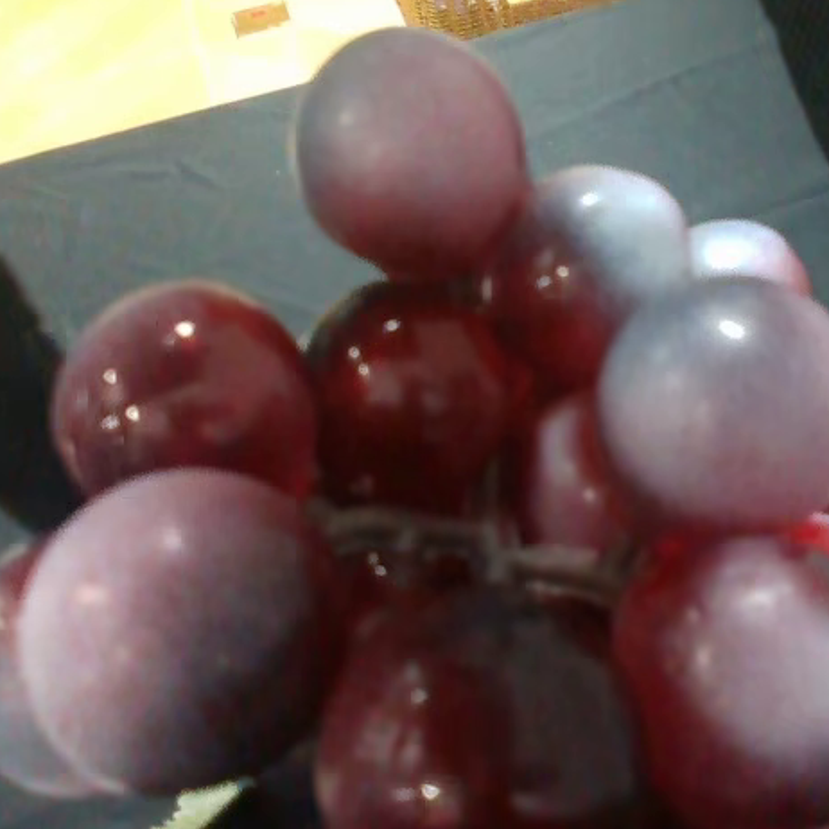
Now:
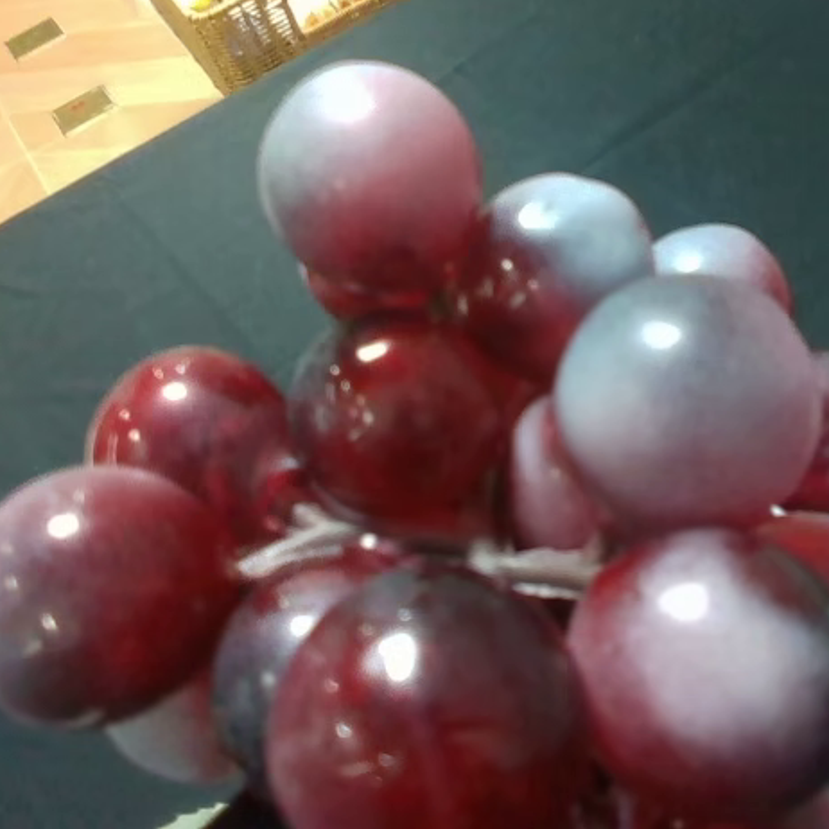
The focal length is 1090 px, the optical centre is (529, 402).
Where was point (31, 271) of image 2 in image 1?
[219, 165]
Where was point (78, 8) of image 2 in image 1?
out of view
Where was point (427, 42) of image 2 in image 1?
[648, 44]
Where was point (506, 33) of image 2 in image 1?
[729, 55]
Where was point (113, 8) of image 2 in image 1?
out of view
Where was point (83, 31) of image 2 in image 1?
out of view
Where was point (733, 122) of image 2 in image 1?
out of view
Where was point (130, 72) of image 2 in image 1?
out of view
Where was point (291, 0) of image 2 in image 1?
out of view
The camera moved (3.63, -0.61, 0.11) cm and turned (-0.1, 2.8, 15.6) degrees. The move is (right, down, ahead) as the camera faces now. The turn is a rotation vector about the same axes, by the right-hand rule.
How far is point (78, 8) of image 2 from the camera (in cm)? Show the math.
In image 1: out of view, so can't triangulate
Estimated depth ~ 181.9 cm
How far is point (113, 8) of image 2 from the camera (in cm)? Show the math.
In image 1: out of view, so can't triangulate
Estimated depth ~ 179.8 cm
